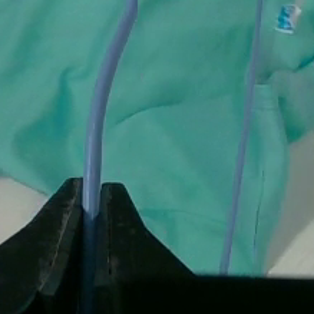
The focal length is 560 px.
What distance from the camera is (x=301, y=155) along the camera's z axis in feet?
1.350

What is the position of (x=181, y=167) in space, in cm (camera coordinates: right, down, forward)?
(1.8, 0.7, 42.5)

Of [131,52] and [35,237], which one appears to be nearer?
[35,237]

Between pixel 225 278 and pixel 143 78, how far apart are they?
0.415m

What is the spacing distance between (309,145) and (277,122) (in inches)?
3.79

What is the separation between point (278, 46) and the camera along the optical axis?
1.265 ft

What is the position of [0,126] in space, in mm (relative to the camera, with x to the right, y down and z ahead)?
(-122, -23, 429)

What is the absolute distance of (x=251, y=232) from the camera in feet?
1.237

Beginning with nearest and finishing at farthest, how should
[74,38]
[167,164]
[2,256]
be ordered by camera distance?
[2,256], [167,164], [74,38]

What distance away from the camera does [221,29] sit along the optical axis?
432mm

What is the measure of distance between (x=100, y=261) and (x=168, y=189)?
13.30 inches

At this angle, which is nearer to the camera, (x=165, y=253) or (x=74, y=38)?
(x=165, y=253)

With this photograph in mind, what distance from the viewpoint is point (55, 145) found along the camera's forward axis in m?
0.446

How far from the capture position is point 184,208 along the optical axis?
0.427 m

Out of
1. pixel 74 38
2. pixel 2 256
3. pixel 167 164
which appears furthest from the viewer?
pixel 74 38

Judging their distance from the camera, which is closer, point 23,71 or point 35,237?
point 35,237

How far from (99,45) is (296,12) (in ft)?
0.509

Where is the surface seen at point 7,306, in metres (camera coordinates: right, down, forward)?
(-0.018, 0.018, 0.069)

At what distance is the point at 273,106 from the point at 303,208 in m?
0.114

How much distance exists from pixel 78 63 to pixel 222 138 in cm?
13.7

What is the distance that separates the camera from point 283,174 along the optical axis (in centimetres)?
34.5

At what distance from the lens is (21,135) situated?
0.429m

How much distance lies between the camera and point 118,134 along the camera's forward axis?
0.443 m
